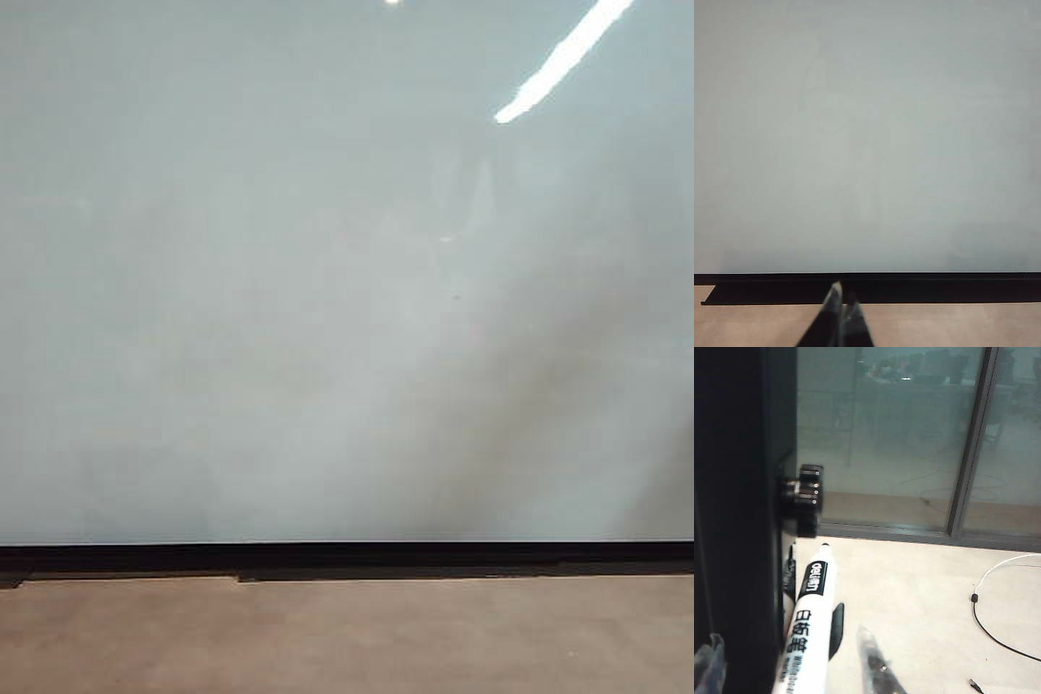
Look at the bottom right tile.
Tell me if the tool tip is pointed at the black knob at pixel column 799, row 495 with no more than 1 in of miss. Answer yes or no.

No

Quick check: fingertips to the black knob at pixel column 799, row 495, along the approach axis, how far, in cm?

1.5 cm

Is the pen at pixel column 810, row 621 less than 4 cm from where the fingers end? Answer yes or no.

Yes

